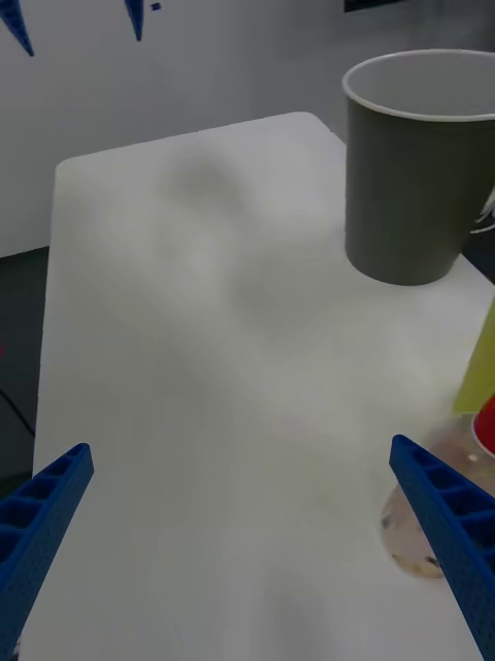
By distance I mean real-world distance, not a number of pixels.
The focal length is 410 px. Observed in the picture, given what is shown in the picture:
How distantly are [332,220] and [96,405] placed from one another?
1.531 feet

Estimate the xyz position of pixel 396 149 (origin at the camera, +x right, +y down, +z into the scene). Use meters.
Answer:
(0.159, -0.191, 0.417)

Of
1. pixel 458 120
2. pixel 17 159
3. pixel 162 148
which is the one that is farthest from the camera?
pixel 17 159

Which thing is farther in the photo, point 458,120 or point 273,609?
point 458,120

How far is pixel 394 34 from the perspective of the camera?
5.717 feet

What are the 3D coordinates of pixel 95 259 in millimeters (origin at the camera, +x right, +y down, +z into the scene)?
(-236, -118, 646)

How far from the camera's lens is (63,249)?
668mm

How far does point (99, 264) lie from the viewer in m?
0.637

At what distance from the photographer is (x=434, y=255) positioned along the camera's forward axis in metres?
0.515

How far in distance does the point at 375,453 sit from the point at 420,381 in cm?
10.7

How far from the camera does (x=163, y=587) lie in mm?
338

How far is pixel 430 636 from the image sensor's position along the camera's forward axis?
0.995ft

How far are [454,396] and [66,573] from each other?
0.419 meters

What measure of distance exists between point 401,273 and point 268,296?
182mm

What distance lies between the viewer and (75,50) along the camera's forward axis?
143.2 cm

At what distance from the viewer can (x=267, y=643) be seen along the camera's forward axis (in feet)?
1.011

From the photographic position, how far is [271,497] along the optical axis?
38.4cm

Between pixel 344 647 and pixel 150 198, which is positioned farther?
pixel 150 198

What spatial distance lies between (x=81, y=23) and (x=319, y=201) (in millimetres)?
1285

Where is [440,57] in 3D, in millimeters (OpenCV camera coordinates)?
(245, -343, 497)

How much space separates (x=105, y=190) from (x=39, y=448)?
543mm

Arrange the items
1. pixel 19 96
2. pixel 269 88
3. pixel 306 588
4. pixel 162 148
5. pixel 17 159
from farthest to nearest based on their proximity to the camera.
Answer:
1. pixel 269 88
2. pixel 17 159
3. pixel 19 96
4. pixel 162 148
5. pixel 306 588

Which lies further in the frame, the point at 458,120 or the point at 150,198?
the point at 150,198
